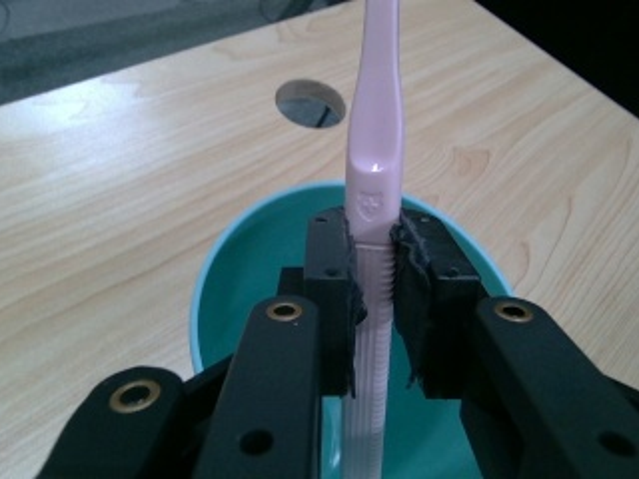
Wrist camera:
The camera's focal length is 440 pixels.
how much further back is the surface at 62,96 compared to the toothbrush at 374,150
6.6 inches.
Tell me the distance between the toothbrush at 374,150 and the surface at 18,18.
61.2 inches.
If I'm looking through this camera, how far away is the surface at 18,18?
48.6 inches.
depth from camera for the surface at 198,400
2.6 inches.
Can you see whether the surface at 8,18 or the surface at 18,300 is farther from the camera?
The surface at 8,18.
Which one is farther, camera-wise: the surface at 106,228 or the surface at 170,94?
The surface at 170,94.
